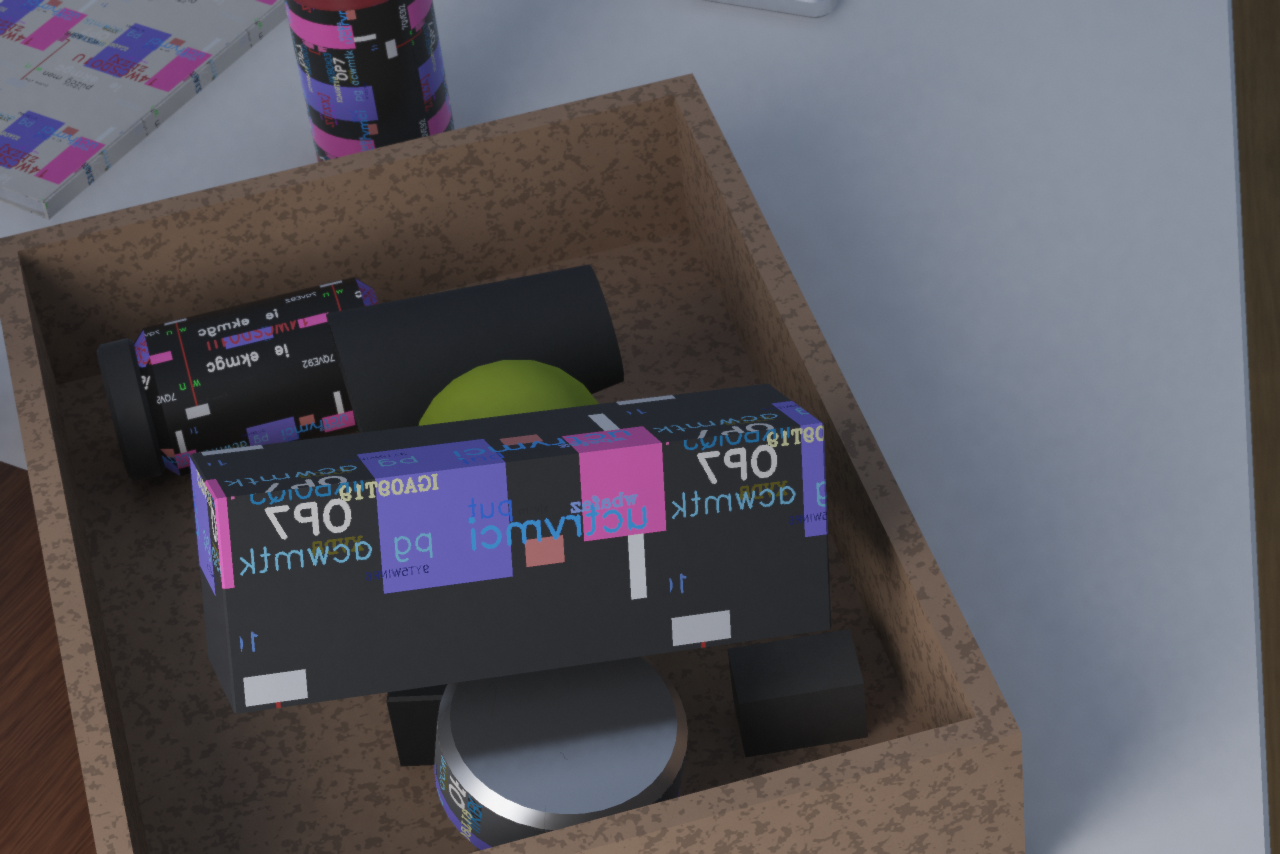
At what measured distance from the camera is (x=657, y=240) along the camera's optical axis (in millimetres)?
1370

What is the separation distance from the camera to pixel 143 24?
1.524 meters

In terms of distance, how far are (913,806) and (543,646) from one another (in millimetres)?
133

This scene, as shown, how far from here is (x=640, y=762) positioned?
1065 millimetres

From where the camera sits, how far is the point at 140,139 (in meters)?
1.468

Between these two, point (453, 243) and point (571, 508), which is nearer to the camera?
point (571, 508)

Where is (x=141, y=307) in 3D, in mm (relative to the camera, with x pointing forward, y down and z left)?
(1324, -50, 207)

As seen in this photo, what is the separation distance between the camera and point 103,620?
122.7 cm

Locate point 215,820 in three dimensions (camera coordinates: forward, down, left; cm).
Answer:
(114.4, 14.1, 15.3)

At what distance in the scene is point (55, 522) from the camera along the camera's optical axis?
1164 millimetres

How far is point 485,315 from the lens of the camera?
1.191m

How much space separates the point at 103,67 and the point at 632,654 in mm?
558

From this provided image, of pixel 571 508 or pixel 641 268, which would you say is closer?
pixel 571 508

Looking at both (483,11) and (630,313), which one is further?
(483,11)

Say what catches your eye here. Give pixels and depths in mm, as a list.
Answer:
- jar (230, 379): 1247 mm
- can (557, 748): 1066 mm

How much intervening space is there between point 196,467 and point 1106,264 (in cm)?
44.9

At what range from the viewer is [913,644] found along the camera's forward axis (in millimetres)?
1118

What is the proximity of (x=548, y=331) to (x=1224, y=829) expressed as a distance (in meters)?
0.308
